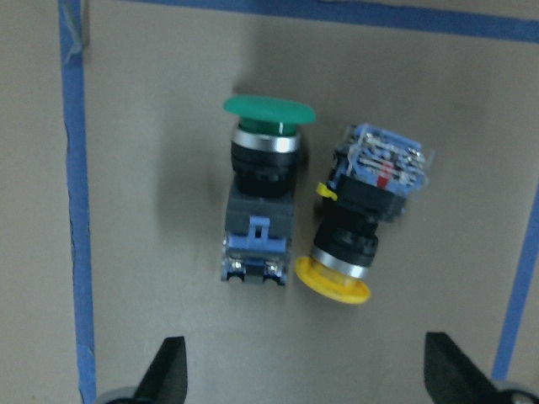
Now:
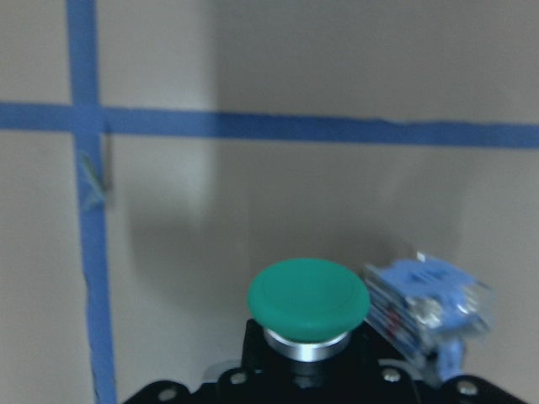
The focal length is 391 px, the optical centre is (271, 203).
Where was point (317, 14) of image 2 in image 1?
out of view
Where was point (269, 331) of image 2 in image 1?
moved
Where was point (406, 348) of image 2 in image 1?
moved
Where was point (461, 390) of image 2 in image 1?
on the gripper
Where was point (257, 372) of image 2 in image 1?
on the gripper
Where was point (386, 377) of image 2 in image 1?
on the gripper
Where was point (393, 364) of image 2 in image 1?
on the gripper
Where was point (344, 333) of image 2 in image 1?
on the gripper
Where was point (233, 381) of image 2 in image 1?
on the gripper
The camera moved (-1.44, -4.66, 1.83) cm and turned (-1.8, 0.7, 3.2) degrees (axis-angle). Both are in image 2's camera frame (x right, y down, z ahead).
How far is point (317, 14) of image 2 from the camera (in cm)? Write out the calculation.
Match in image 1: out of view, so can't triangulate
Depth ≈ 15.6 cm
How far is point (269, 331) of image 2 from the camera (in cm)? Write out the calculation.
Match in image 1: it moved, so can't triangulate
Depth ≈ 12.5 cm
